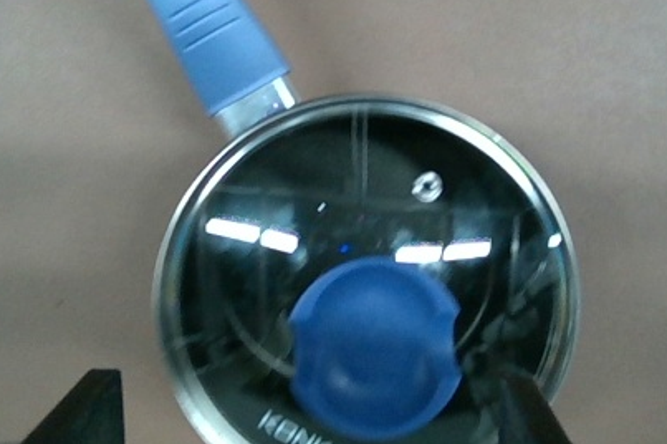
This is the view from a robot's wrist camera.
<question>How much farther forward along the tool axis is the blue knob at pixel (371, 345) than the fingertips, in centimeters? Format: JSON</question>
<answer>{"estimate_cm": 5}</answer>
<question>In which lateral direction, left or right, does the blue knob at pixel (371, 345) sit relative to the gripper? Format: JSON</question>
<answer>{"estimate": "right"}</answer>
